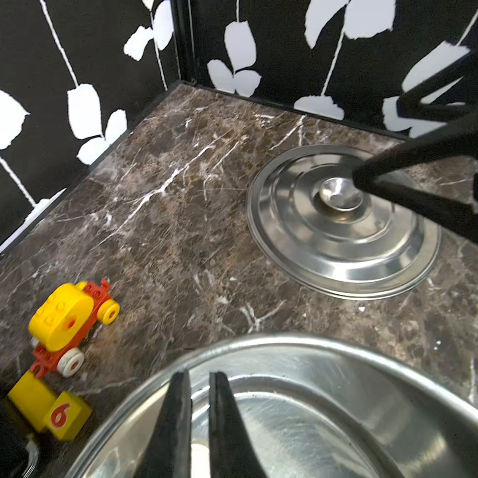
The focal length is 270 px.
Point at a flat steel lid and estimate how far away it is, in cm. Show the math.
Pixel: (320, 248)
Endpoints: (275, 157), (400, 293)
Apparent span = √((400 - 275)² + (293 - 157)²) = 185 px
Physical span ≈ 26.2 cm
Depth = focal length · physical span / apparent span = 270 · 26.2 / 185 = 38.2 cm
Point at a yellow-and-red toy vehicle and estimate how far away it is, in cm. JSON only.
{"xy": [69, 322], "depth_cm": 29.0}
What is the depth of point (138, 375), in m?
0.31
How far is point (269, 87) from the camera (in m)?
0.62
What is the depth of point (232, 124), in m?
0.54
